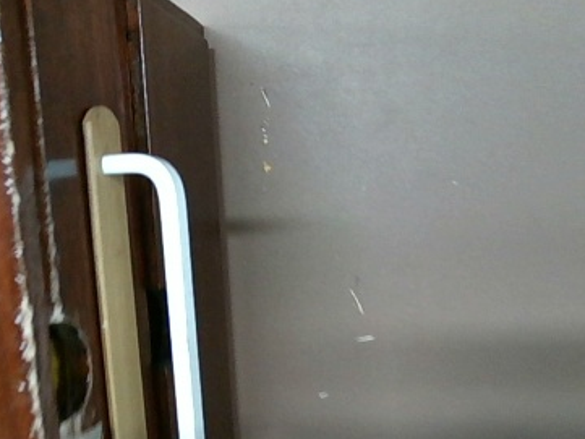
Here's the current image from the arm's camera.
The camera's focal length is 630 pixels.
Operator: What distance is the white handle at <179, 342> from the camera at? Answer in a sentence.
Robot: As far as I can tell, the white handle at <179, 342> is 25.3 cm from the camera.
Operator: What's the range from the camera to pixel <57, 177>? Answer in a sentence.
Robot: In camera coordinates, pixel <57, 177> has a depth of 22.7 cm.
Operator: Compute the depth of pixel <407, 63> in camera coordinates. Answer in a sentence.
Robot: Pixel <407, 63> has a depth from the camera of 38.4 cm.
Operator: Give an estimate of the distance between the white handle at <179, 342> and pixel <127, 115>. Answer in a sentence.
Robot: Going straight from the white handle at <179, 342> to pixel <127, 115> covers 10.5 cm.
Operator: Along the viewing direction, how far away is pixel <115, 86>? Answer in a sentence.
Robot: The distance between the lens and pixel <115, 86> is 27.4 cm.
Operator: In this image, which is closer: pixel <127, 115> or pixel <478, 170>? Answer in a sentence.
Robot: Between pixel <127, 115> and pixel <478, 170>, the lens is nearest to pixel <127, 115>.
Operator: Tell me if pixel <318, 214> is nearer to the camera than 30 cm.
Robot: No.
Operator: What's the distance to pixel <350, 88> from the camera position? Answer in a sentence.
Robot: Seen from the camera, pixel <350, 88> lies at a depth of 39.1 cm.
